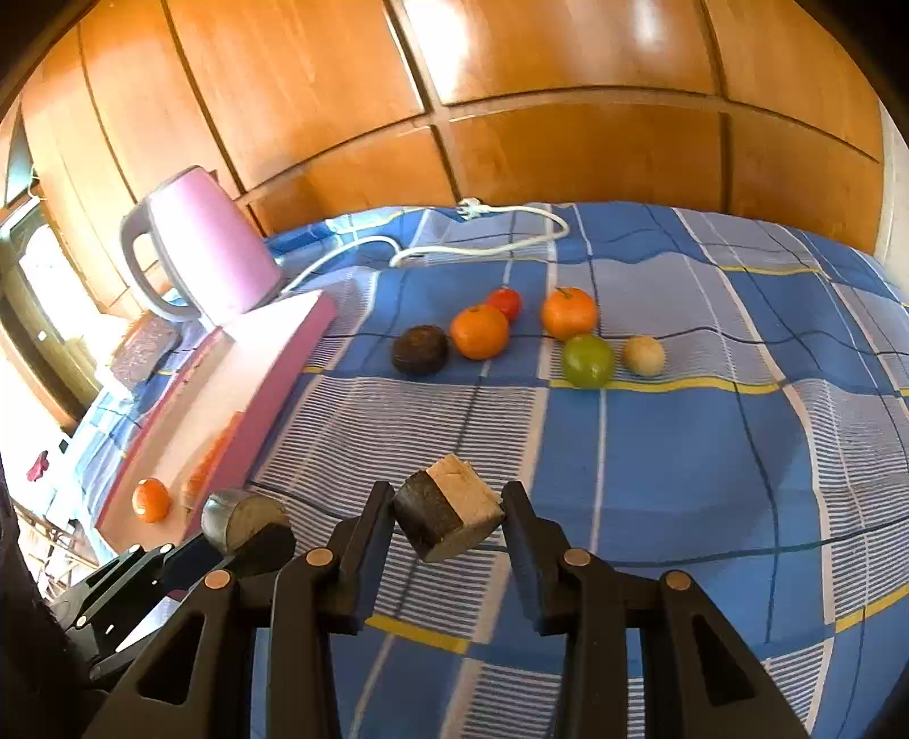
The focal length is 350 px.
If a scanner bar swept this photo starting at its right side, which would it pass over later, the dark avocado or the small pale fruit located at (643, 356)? The dark avocado.
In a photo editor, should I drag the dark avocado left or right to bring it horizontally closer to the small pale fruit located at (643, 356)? Right.
